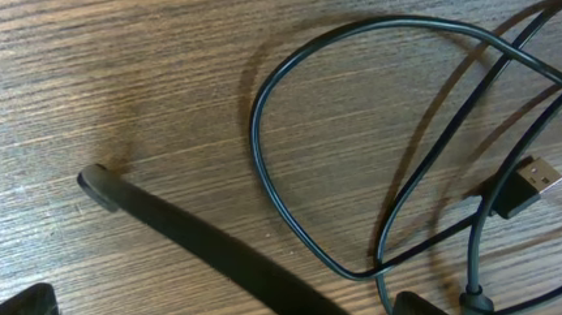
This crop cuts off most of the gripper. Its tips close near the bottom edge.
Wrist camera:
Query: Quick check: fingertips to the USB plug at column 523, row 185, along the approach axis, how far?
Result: 0.082 metres
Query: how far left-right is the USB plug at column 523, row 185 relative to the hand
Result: 0.123 metres to the right
